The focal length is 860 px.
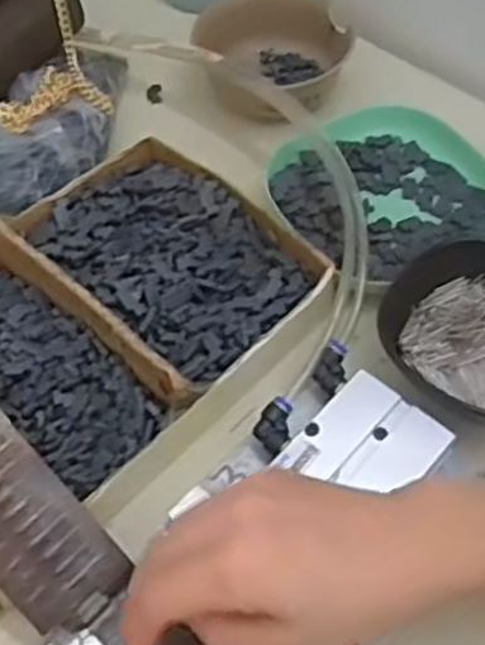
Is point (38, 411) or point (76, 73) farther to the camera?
point (76, 73)

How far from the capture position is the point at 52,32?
58.1cm

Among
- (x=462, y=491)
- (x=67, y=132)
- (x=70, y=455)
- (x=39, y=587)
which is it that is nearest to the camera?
(x=462, y=491)

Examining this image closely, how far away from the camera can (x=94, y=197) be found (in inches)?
20.71

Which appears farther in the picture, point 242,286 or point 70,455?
point 242,286

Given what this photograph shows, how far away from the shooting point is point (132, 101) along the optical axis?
2.140ft

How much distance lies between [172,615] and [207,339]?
0.173 m

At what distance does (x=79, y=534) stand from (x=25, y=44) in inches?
13.42

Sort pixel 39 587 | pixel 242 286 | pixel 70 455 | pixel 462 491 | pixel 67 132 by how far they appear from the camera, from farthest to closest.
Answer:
pixel 67 132 → pixel 242 286 → pixel 70 455 → pixel 39 587 → pixel 462 491

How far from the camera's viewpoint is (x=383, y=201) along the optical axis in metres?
0.562

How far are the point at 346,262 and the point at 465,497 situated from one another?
0.578 feet

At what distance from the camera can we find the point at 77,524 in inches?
16.08

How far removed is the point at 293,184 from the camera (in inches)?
21.63

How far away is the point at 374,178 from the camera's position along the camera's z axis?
0.566 metres

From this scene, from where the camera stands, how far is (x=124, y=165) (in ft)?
1.777

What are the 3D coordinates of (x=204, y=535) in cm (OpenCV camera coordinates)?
(-1.4, 8.0, 33.3)

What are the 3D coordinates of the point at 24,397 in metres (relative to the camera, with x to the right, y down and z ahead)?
(-0.113, 0.038, 0.461)

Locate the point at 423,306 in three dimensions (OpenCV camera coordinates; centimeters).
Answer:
(10.5, -0.9, 48.9)

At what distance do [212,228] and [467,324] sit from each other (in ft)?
0.531

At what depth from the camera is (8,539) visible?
1.305ft

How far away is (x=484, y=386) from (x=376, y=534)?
0.525 feet

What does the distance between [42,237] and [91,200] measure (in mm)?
40

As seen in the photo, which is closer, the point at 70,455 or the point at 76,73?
the point at 70,455
